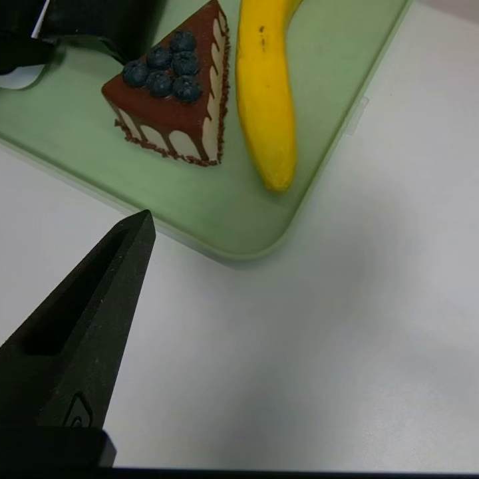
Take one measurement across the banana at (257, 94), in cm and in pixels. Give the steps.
True span: about 3.2 cm
Endpoints: (237, 94), (291, 96)
Span in pixels = sqrt((291 - 237)^2 + (96 - 94)^2) = 54 px
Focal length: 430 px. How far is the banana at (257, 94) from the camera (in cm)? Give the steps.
Distance = focal length * true span / span in pixels = 430 * 3.2 / 54 = 25.5 cm
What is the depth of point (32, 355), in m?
0.07
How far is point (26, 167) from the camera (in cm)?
29.3
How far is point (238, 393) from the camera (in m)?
0.25
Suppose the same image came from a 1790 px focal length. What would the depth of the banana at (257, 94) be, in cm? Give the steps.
Distance = focal length * true span / span in pixels = 1790 * 3.2 / 54 = 106.1 cm
